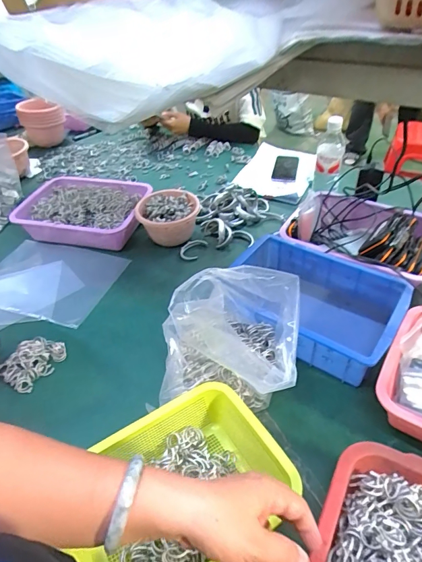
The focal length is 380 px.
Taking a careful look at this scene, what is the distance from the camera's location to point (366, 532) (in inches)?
14.85

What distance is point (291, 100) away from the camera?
264.0 centimetres

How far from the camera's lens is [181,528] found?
27.2 centimetres

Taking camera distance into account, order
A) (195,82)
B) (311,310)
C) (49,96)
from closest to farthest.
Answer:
(195,82) < (49,96) < (311,310)

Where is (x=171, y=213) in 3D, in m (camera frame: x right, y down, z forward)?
(-0.091, -0.156, 0.870)

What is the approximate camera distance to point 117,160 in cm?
124.2

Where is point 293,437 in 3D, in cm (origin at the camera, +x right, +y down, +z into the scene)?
(11.9, 22.6, 54.5)

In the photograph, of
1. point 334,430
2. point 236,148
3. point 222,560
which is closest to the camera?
point 222,560

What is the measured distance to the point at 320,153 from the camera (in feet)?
2.908

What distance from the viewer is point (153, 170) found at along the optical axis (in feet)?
3.906

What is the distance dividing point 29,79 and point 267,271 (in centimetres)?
34.5

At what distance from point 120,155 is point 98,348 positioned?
0.789m

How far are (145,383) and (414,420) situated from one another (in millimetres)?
395

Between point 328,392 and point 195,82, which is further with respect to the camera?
point 328,392

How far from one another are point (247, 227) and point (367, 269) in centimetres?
35.1

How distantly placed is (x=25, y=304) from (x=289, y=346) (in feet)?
1.862

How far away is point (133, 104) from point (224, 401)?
391mm

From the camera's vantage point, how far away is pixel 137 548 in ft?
1.401

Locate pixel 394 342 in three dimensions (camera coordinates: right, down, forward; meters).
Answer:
(0.270, 0.091, 0.556)

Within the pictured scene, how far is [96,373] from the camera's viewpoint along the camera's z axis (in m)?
0.658

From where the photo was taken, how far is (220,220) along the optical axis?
889 millimetres

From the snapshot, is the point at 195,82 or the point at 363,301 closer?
the point at 195,82
